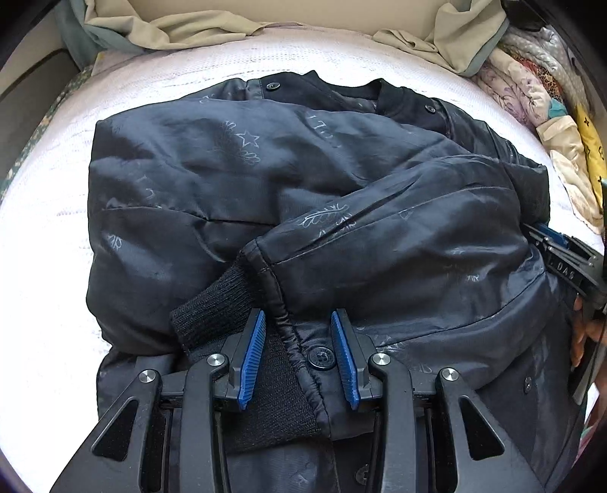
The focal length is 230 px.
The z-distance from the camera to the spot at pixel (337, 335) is 3.6 inches.
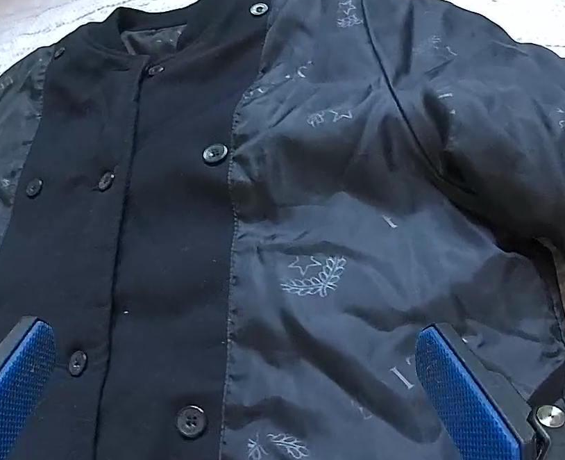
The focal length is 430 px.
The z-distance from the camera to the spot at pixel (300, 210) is 8.7 inches.
